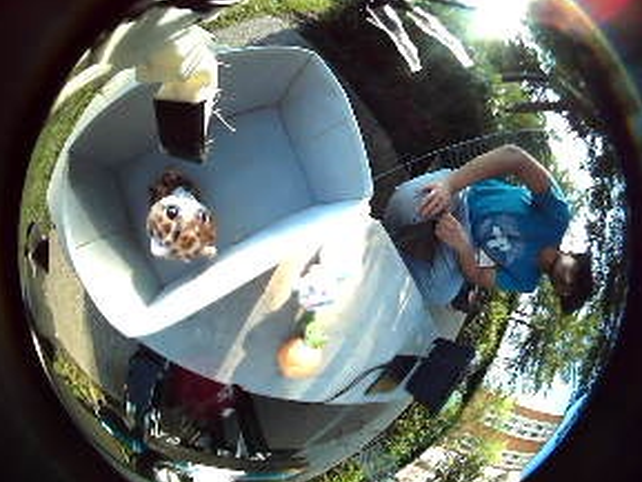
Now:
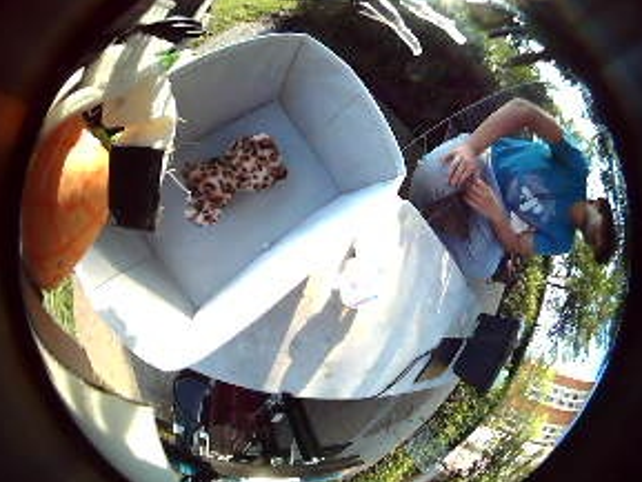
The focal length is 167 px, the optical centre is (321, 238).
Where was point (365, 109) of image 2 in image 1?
[349, 133]
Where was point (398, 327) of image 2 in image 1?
[352, 337]
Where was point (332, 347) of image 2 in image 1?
[285, 346]
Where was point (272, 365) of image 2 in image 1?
[226, 354]
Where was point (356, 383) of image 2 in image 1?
[306, 386]
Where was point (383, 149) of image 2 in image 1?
[358, 172]
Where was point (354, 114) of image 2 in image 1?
[339, 135]
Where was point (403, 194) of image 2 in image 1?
[374, 214]
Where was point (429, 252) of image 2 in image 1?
[392, 271]
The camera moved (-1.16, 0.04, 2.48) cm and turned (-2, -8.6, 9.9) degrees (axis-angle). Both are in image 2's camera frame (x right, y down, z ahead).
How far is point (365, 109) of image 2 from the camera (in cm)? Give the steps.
Same point in image 1: (349, 133)
Lens distortion: too large to triangulate
Depth ≈ 16.0 cm
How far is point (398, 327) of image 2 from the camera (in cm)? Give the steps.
Same point in image 1: (352, 337)
Lens distortion: too large to triangulate
Depth ≈ 42.1 cm
